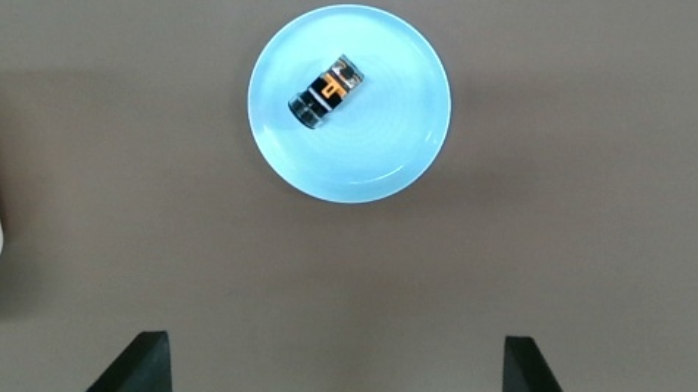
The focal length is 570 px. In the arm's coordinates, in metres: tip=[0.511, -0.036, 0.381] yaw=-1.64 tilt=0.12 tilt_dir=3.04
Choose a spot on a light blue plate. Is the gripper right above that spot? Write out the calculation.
Light blue plate: at (381, 140)
Spot straight below the gripper: (365, 110)
Error right in the image ≈ 0.014 m
Error up in the image ≈ -0.029 m
Image right, in the arm's axes = (cos(yaw), sin(yaw)) = (cos(-1.64), sin(-1.64)) = (-0.069, -0.998)
Image up, in the arm's axes = (-sin(yaw), cos(yaw)) = (0.998, -0.069)
Move = error right × image right + error up × image up = 0.014 × (-0.069, -0.998) + (-0.029) × (0.998, -0.069) = (-0.030, -0.012) m
New position = tip + move = (0.511, -0.036) + (-0.030, -0.012) = (0.481, -0.048) m
Length of the move = √((-0.030)² + (-0.012)²) = 0.032 m
Lined up (within 0.02 m)? 0.032 ≥ 0.02, so no
